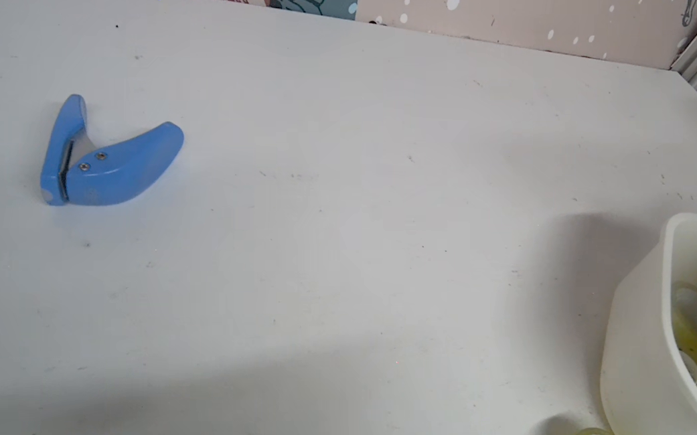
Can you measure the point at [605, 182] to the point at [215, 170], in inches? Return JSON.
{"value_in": 13.2}
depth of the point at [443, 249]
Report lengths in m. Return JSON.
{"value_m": 0.285}
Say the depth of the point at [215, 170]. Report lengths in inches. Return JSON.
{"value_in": 10.8}
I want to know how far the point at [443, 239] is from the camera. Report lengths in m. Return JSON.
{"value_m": 0.291}
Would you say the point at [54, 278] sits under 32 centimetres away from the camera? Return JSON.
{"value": true}
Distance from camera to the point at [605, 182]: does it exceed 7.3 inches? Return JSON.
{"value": true}
